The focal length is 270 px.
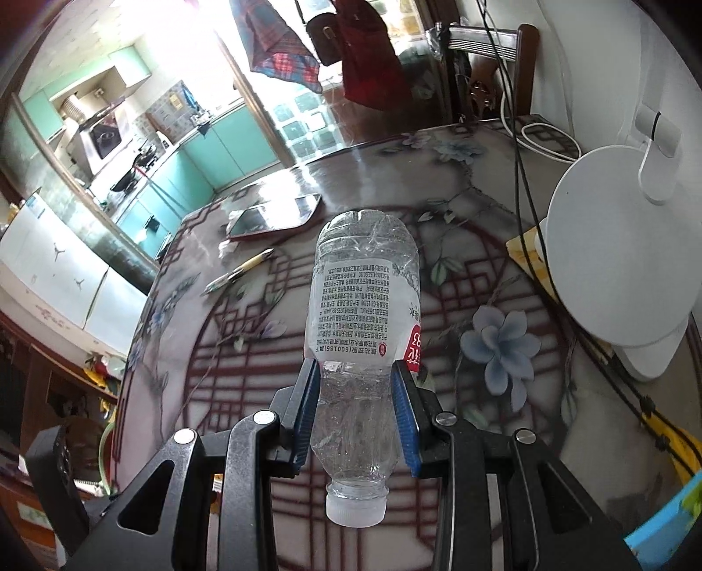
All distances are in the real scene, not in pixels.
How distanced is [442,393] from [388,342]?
121 millimetres

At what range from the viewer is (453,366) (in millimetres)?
214

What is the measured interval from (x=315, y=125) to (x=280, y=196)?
0.659m

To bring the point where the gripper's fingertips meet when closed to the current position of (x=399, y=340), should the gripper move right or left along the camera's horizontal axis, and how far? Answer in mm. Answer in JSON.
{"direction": "right", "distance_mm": 20}

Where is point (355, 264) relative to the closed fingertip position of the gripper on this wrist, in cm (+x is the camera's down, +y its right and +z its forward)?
(-5.2, 0.1, 0.2)

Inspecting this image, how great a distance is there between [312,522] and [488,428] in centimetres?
17.0

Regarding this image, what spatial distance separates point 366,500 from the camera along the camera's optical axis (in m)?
0.105

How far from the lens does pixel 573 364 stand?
170 mm

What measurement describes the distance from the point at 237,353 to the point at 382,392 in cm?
24.2

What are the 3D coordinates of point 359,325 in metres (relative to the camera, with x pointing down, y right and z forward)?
(0.013, 0.003, 0.120)

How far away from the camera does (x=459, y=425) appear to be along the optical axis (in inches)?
2.85

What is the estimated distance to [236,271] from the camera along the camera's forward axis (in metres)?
0.375

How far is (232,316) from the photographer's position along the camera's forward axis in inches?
13.21

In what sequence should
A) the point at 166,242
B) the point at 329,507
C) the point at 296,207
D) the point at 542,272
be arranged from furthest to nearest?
the point at 166,242 > the point at 296,207 > the point at 542,272 > the point at 329,507

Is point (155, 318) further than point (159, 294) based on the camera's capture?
No

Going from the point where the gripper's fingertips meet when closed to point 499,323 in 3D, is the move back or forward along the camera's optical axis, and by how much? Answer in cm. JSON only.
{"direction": "forward", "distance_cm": 8.8}

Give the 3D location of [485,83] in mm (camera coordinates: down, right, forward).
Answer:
(-550, 347, 473)

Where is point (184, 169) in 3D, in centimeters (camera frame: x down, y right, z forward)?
(-124.8, -164.6, 208.8)

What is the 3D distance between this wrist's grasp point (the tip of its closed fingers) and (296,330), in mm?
170

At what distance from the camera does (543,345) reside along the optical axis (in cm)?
19.1

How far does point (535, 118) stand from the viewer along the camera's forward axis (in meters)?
0.361

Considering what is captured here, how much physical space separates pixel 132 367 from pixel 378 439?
0.501 meters

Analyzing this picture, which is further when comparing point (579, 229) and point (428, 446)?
point (579, 229)

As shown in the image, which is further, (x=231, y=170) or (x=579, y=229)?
(x=231, y=170)

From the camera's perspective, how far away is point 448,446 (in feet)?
0.223

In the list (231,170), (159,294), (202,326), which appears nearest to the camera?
(202,326)

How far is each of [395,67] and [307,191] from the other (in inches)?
24.98
